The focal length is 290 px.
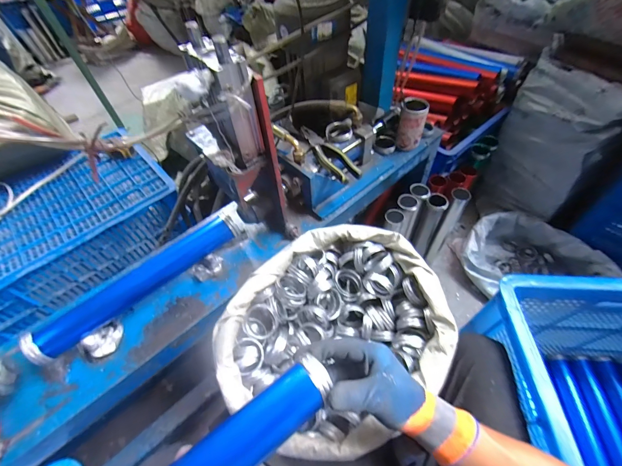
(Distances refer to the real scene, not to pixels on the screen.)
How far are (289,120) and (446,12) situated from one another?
875 millimetres

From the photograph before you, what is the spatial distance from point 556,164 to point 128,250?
4.427ft

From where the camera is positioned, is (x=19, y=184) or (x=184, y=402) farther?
(x=19, y=184)

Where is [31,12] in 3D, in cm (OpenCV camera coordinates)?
(-182.0, -143.1, 188.3)

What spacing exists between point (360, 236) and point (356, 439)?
1.045 feet

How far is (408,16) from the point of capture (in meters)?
0.616

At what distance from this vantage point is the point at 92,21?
194.4 cm

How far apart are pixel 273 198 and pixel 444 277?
80.5cm

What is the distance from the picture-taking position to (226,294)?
0.537 metres

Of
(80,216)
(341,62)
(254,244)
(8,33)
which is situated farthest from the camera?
(8,33)

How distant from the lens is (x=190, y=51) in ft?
1.184

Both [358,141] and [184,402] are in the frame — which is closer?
[358,141]

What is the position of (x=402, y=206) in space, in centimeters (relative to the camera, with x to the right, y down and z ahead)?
(26.2, -7.5, 83.0)

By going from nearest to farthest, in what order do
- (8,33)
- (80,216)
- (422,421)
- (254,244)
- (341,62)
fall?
(422,421) → (254,244) → (341,62) → (80,216) → (8,33)

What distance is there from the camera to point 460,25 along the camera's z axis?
115.5cm

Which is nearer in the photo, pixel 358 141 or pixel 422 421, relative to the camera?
pixel 422 421

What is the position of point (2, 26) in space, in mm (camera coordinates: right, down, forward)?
(-1825, -1223, 1711)

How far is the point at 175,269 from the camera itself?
56.1cm

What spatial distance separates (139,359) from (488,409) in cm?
56.3

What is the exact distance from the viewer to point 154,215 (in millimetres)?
896

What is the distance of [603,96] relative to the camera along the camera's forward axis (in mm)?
754

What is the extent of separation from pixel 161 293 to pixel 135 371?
13.3 cm

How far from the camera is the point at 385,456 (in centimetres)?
74.2
